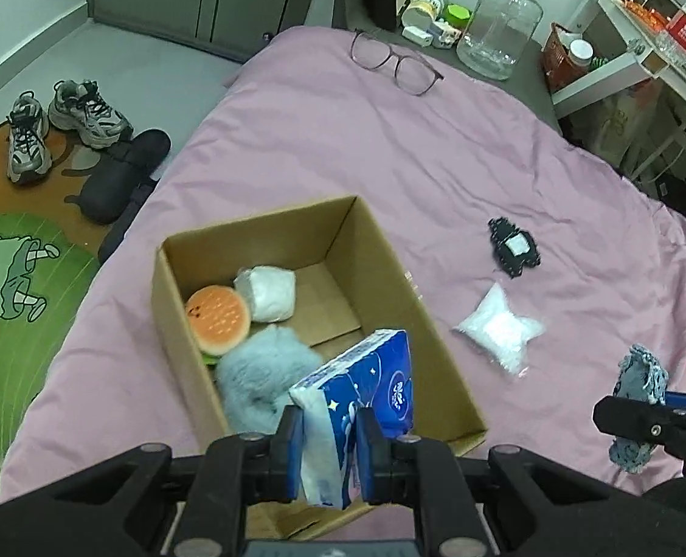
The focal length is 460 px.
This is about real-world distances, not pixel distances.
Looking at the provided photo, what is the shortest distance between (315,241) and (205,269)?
3.75 inches

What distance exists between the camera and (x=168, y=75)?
1168 millimetres

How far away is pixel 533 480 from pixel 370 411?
0.064 metres

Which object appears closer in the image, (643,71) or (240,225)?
(240,225)

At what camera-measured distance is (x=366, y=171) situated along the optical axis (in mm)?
489

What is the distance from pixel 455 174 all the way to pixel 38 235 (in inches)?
32.51

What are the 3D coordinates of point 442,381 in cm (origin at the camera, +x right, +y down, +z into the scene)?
(6.9, 7.0, 30.2)

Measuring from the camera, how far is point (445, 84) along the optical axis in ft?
2.029

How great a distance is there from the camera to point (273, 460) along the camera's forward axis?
0.328ft

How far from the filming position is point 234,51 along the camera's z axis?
1.252 metres

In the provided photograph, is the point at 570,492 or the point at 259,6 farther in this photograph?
the point at 259,6

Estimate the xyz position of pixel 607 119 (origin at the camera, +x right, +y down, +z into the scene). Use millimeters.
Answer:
(632, -390, 905)

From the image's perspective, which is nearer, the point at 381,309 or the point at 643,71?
the point at 381,309

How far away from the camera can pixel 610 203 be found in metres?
0.609

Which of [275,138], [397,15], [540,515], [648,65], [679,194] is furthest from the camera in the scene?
[679,194]

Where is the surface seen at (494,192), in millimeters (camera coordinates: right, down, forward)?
(188, -109, 538)

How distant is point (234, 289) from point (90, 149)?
86.0 cm

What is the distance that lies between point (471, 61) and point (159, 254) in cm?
71.6

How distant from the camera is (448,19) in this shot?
0.828 meters

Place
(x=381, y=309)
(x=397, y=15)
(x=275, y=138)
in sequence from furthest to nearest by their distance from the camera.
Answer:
(x=397, y=15), (x=275, y=138), (x=381, y=309)

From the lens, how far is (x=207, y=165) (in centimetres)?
42.8

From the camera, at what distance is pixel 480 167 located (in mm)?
551

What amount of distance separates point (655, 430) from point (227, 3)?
4.574ft
